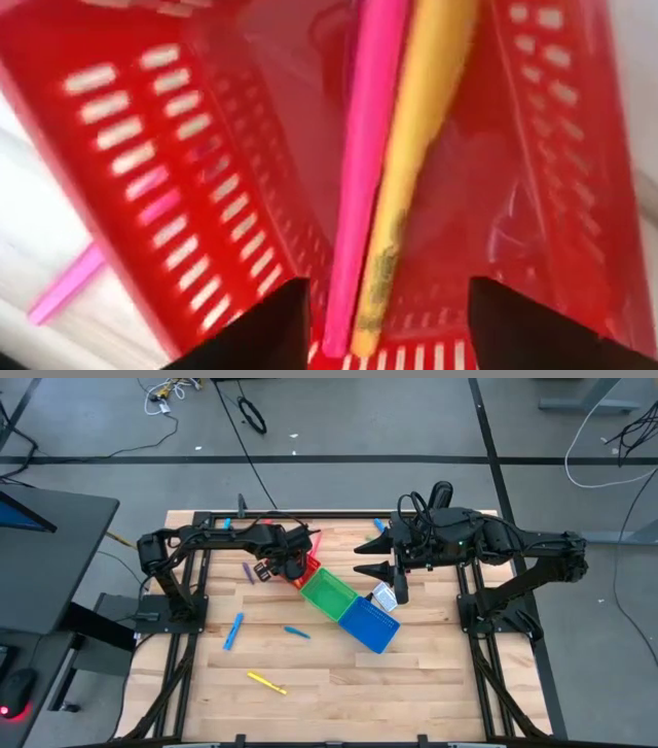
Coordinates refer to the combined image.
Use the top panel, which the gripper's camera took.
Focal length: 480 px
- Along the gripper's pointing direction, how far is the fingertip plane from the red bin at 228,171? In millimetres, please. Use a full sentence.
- The forward distance from the fingertips along the gripper's axis to the red bin at 228,171 is 47 mm.
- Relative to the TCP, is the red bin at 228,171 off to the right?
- No
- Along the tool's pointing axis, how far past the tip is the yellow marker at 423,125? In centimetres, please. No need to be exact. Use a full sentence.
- The axial distance from the jaws to the yellow marker at 423,125 is 3 cm.
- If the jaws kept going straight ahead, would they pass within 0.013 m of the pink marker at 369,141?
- No
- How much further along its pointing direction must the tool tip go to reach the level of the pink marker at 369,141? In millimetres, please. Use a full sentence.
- The approach-axis offset between the TCP and the pink marker at 369,141 is 32 mm.
